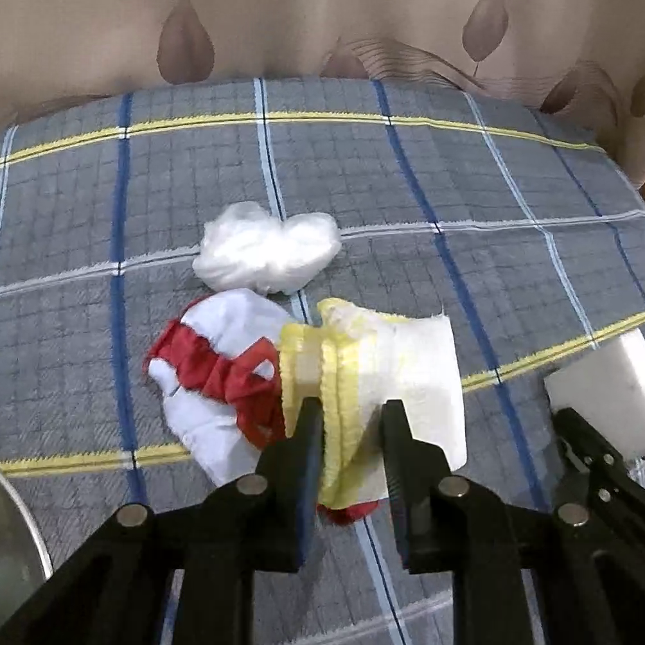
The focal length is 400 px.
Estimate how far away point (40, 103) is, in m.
0.20
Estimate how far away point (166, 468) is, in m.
0.16
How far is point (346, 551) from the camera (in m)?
0.16
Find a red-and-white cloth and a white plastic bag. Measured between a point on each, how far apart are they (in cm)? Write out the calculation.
Red-and-white cloth: pixel (214, 374), depth ~ 16.3 cm
White plastic bag: pixel (268, 254), depth ~ 19.0 cm
Difference across the image ~ 5.8 cm
Depth difference = 19.0 - 16.3 = 2.7 cm
Distance = sqrt(difference across the image**2 + depth difference**2) = sqrt(5.8**2 + 2.7**2) = 6.4 cm
